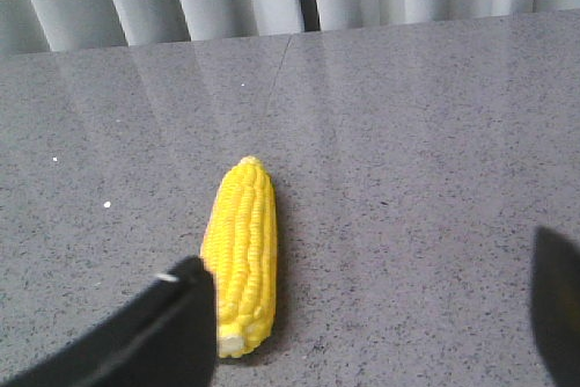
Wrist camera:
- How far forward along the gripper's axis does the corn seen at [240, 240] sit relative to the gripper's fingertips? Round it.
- 8in
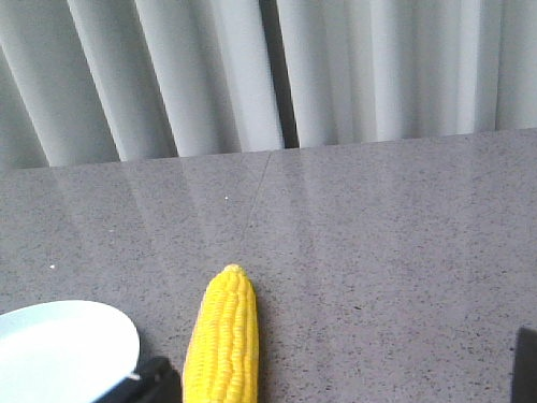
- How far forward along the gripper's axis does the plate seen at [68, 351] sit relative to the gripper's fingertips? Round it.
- 11in
